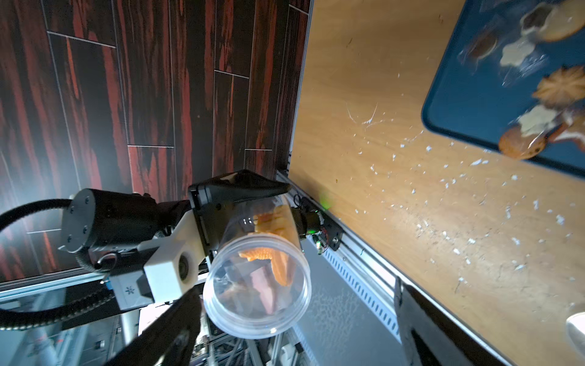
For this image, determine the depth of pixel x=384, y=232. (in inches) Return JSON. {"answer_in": 17.7}
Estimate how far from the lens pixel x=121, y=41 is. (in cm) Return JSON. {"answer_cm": 49.7}
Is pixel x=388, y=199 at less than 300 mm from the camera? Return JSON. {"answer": false}
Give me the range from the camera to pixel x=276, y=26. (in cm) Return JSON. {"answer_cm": 66.0}
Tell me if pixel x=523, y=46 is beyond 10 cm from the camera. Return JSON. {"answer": true}
